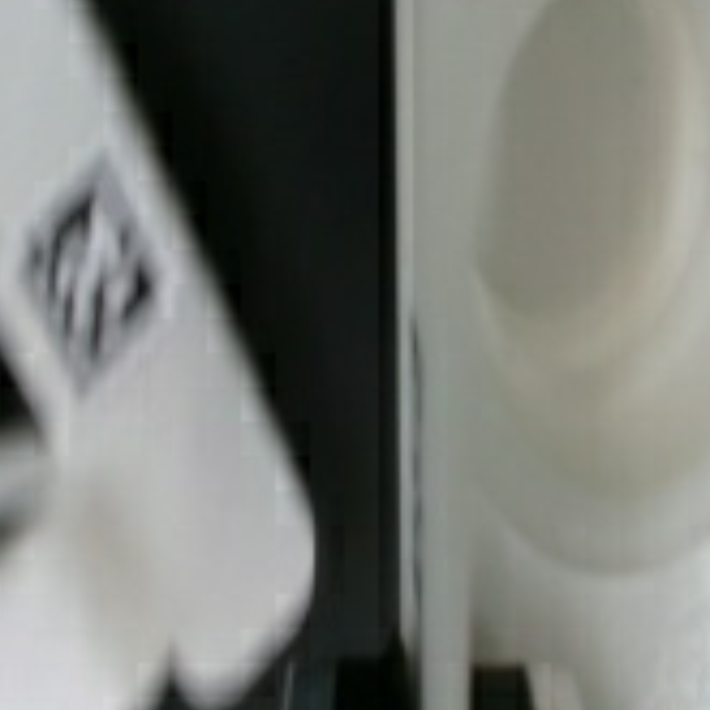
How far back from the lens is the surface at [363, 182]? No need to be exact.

0.16 metres

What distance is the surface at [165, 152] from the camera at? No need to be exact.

0.16 metres

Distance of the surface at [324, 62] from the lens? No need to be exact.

0.15 metres

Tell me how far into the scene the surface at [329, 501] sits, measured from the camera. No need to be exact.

0.17 metres

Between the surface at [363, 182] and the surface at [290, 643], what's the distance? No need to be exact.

0.07 metres

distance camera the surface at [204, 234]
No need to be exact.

0.16 metres

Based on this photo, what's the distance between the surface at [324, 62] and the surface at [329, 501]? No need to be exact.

0.06 metres

